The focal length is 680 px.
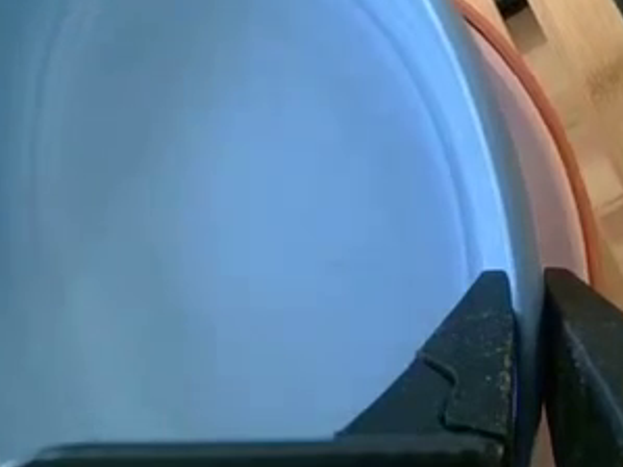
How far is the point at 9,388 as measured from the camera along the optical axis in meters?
0.206

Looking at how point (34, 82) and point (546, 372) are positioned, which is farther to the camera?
point (34, 82)

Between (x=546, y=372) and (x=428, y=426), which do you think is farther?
(x=546, y=372)

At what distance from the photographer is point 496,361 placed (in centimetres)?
7.2

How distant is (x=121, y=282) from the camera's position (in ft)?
0.663

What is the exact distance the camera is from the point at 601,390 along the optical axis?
0.066 metres

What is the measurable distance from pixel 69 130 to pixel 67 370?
0.066 meters

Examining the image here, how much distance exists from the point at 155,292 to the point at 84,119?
53 mm

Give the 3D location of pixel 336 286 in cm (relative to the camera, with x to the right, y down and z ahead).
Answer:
(0.6, 1.1, 15.0)

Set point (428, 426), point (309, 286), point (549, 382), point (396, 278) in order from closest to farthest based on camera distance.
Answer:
1. point (428, 426)
2. point (549, 382)
3. point (396, 278)
4. point (309, 286)

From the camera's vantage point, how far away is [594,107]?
17.0 cm

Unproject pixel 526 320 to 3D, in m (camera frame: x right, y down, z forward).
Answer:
(0.028, 0.011, 0.086)

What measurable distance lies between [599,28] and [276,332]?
4.58 inches

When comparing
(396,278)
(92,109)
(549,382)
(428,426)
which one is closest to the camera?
(428,426)

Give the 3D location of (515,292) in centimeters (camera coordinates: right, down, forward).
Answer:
(2.7, 0.8, 8.9)

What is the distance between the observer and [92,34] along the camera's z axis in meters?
0.194

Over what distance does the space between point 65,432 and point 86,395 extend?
0.010 meters

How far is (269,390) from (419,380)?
0.334 feet

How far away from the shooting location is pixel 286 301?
0.163 meters

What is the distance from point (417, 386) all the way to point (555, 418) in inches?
1.15

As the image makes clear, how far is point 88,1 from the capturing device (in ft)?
0.624

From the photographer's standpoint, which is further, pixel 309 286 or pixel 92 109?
pixel 92 109

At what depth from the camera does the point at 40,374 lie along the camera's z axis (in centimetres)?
20.7
